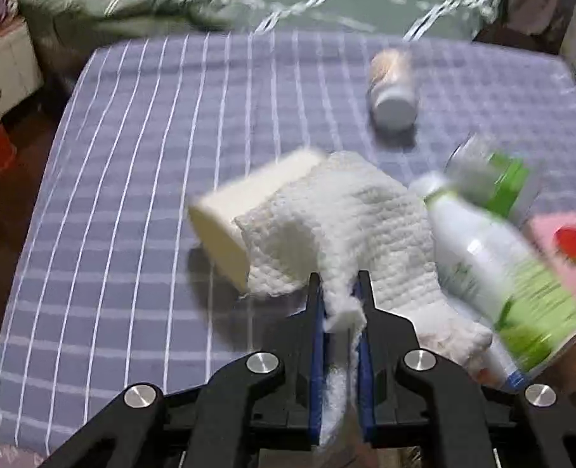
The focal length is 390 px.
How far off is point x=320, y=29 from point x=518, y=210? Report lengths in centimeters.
Looks like 76.9 centimetres.

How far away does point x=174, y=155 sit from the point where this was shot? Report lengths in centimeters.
It's about 32.9 centimetres away.

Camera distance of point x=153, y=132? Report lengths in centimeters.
About 35.0 centimetres.

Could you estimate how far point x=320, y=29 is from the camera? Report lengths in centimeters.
Approximately 84.1 centimetres.

